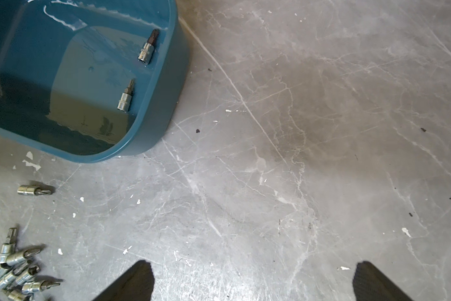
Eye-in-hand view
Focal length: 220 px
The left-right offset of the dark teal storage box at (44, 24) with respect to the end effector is 25 centimeters to the left.
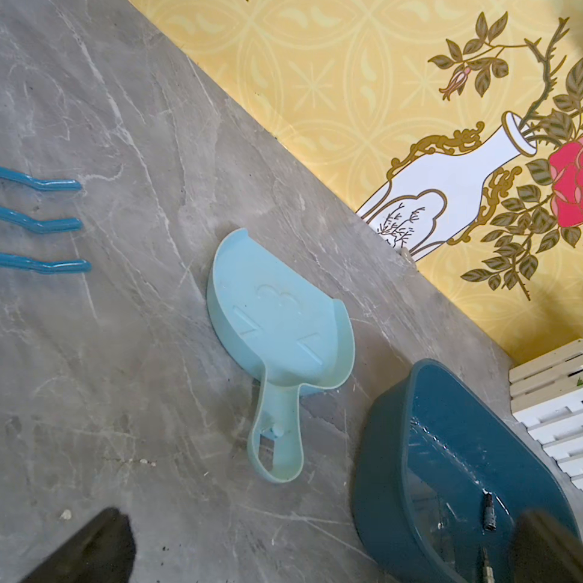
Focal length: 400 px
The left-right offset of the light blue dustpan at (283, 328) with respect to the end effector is 3 centimeters to the left.
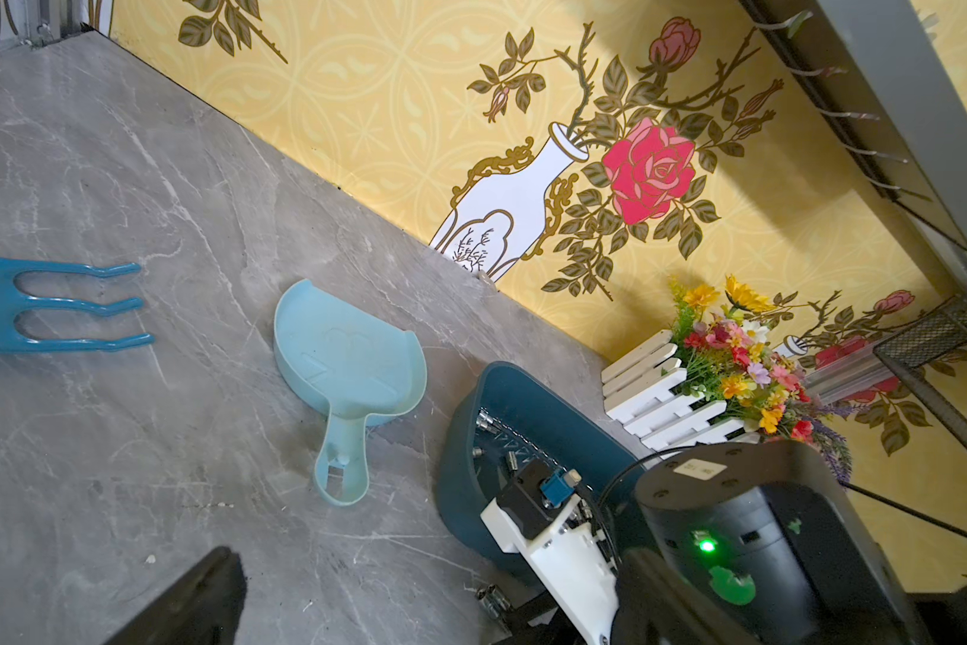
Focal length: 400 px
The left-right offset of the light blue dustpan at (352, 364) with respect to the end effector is 7 centimeters to the left.
